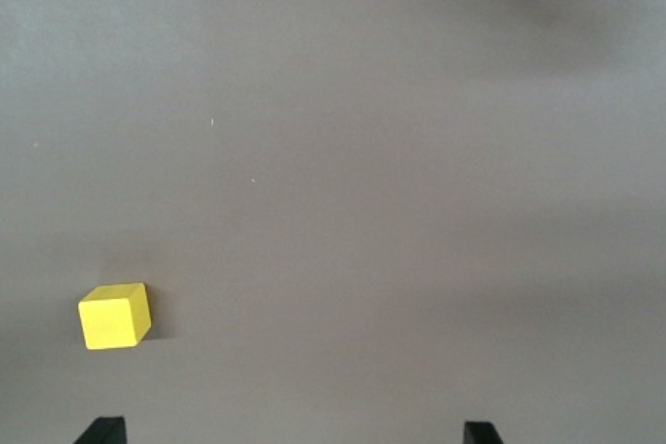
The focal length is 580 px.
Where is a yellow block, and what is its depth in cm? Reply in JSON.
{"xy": [116, 310], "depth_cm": 53.7}
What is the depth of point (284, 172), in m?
0.562
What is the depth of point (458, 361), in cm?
60.7
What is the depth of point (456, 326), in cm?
59.9
